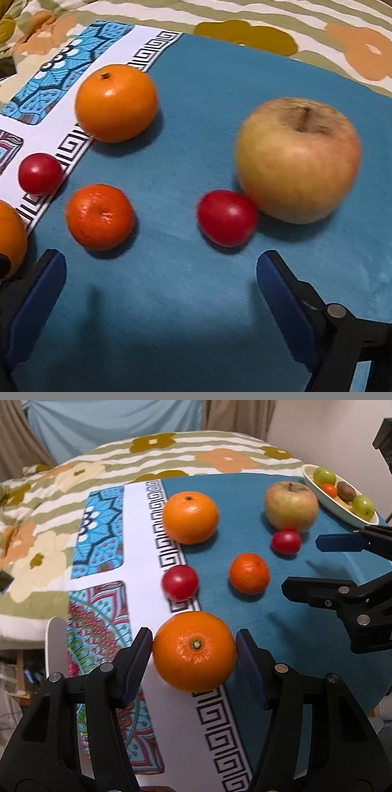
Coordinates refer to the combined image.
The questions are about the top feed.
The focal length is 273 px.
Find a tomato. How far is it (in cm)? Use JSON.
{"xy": [226, 218], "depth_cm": 13.9}
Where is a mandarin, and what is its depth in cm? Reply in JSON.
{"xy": [99, 216], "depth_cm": 14.4}
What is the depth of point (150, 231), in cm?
16.7
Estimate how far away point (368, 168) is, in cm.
16.3
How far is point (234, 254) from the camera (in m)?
0.152
